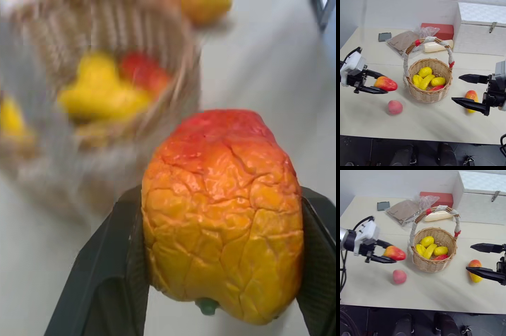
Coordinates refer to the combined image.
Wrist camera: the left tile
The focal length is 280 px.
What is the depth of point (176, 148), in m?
0.078
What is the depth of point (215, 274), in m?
0.067
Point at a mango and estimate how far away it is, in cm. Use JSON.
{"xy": [224, 211], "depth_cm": 6.4}
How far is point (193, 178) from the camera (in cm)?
6.9
